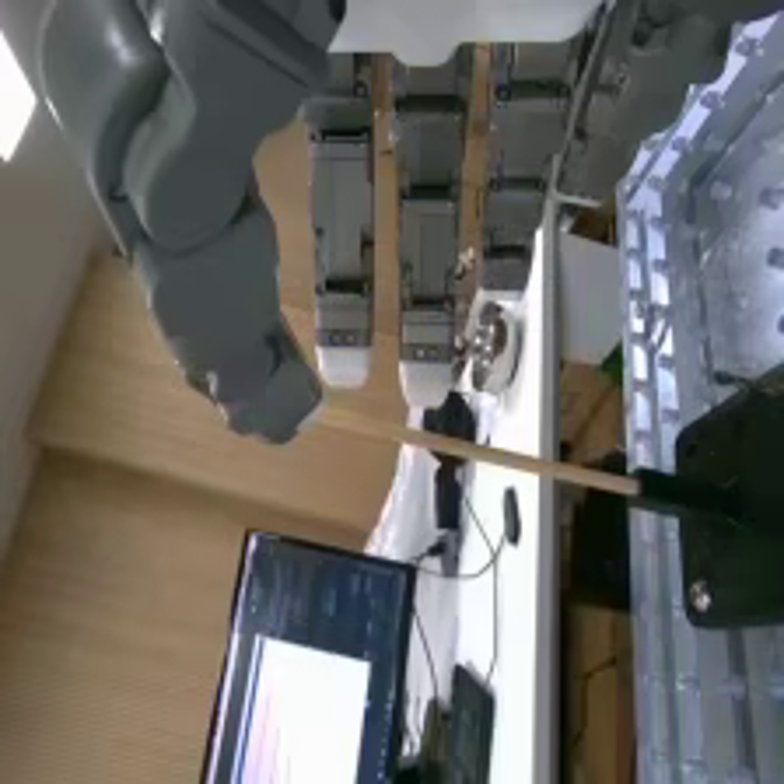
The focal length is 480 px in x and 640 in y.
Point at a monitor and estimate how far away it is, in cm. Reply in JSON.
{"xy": [313, 670], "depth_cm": 84.3}
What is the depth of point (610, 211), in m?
2.011
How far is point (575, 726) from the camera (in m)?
1.672
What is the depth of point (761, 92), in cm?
23.5
